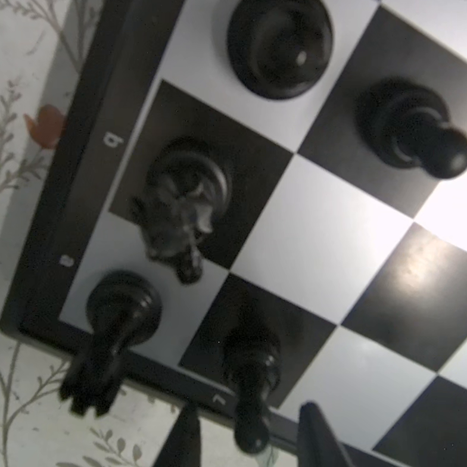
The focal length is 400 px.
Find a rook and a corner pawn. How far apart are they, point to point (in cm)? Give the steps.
Rook: at (118, 317), depth ≈ 9.1 cm
Corner pawn: at (251, 378), depth ≈ 10.0 cm
Gap across the image ≈ 3.4 cm
Depth gap = 10.0 − 9.1 = 0.9 cm
Total distance = √(gap across the image² + depth gap²) = √(3.4² + 0.9²) = 3.5 cm
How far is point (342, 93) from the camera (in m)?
0.08
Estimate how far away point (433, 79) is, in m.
0.08
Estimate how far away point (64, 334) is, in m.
0.11
